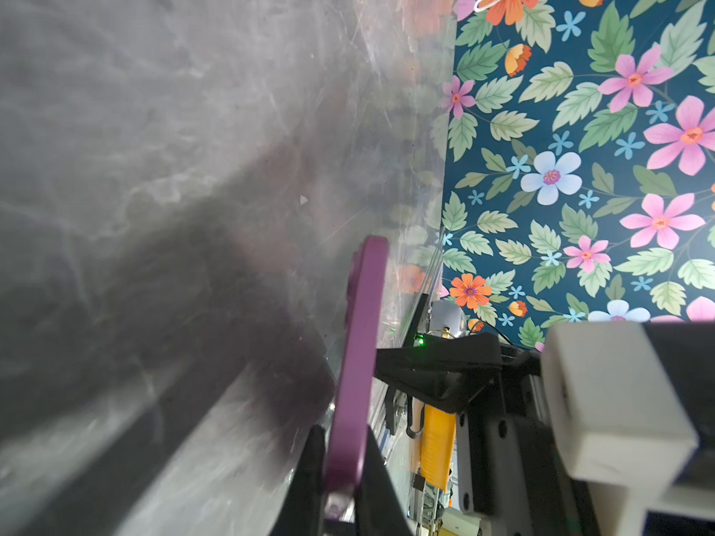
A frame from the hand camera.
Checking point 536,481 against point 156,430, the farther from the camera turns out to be point 536,481.
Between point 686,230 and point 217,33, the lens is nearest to point 217,33.
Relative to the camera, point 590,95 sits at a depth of 472 mm.
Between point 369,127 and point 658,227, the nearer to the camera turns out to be point 369,127.
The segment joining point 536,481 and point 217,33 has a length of 170 mm.
